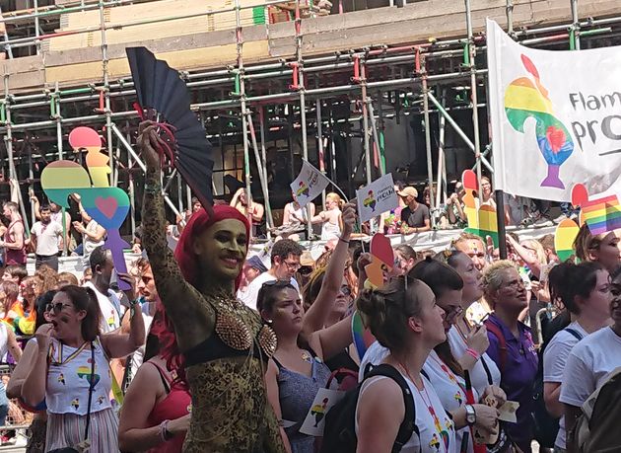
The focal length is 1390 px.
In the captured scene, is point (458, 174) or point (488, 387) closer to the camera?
point (488, 387)

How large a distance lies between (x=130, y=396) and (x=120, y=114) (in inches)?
640

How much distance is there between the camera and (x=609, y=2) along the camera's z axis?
18.5 m

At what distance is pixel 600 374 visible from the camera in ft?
18.0

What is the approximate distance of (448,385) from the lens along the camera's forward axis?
5.44 meters

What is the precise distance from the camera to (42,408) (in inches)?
269

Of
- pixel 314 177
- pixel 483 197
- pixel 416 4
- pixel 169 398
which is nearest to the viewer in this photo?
pixel 169 398

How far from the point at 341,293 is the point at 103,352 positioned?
1216 millimetres

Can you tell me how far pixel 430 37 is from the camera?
63.8ft

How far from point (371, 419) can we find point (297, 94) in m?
16.0

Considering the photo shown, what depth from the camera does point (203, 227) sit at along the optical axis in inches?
188

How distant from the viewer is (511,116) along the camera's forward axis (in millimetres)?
11125

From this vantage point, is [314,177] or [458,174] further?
[458,174]

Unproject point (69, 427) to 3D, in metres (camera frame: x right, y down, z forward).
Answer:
(-1.16, 0.97, 6.71)

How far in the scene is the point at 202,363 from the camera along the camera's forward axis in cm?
457

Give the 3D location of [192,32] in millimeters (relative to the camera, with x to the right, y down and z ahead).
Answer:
(-1885, -3107, 22281)

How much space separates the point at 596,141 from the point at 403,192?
5.35 meters

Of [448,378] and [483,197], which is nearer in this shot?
[448,378]

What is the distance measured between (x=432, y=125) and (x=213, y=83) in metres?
3.47

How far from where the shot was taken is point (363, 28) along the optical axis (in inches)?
784

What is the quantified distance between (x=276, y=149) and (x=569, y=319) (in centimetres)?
1572

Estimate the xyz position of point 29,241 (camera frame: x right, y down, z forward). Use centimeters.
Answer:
(-395, 21, 1955)

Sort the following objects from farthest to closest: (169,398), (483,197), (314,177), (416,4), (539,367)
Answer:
(416,4), (483,197), (314,177), (539,367), (169,398)
